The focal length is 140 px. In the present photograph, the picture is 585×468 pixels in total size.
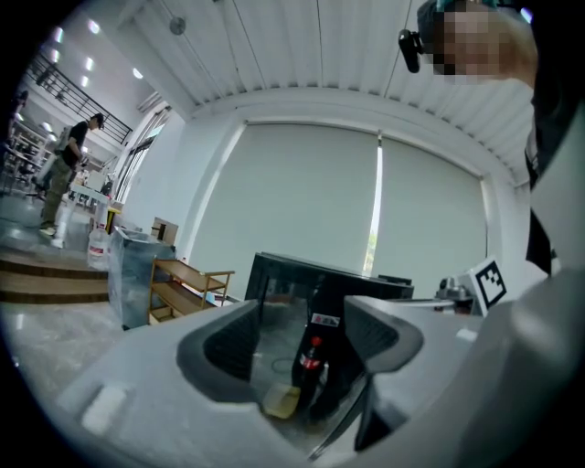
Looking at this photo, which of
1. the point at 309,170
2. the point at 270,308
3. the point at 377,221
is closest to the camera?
the point at 270,308

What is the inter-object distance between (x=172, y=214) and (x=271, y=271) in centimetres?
165.0

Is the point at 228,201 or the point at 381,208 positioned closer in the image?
the point at 381,208

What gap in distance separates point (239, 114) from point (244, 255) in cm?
180.7

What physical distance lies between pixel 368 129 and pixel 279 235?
1551 mm

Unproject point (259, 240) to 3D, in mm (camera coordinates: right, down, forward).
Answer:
(-343, 79, 1237)

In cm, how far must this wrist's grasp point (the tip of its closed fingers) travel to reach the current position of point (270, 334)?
25.0

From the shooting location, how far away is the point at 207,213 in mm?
1363

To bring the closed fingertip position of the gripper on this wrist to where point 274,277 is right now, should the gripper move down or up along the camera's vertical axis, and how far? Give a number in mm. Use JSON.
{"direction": "down", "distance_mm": 45}

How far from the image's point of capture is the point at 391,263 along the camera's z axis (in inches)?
40.91

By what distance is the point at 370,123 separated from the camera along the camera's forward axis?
46.84 inches

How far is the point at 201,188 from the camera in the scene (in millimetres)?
1273

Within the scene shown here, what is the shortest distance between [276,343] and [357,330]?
283 millimetres

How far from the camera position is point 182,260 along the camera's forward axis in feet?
3.86

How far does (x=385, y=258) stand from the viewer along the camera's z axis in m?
1.06

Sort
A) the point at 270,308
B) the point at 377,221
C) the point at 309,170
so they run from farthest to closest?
the point at 309,170 → the point at 377,221 → the point at 270,308

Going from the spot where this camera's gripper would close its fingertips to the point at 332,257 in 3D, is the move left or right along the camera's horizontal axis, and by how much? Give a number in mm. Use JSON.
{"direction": "right", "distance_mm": 293}

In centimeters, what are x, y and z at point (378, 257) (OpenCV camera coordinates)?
(70.2, 21.4, 106.6)

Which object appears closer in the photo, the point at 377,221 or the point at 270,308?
the point at 270,308

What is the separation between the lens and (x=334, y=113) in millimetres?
1229

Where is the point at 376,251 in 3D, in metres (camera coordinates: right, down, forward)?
(0.680, 0.167, 1.078)

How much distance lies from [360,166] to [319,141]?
0.53 meters

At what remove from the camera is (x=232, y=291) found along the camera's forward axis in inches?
46.95

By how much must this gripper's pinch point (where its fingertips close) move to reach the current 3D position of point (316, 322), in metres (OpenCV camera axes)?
(0.036, 0.141, 0.155)

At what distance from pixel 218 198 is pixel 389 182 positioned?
1784 millimetres

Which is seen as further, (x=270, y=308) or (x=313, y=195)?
(x=313, y=195)

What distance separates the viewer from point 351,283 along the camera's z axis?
10.75 inches
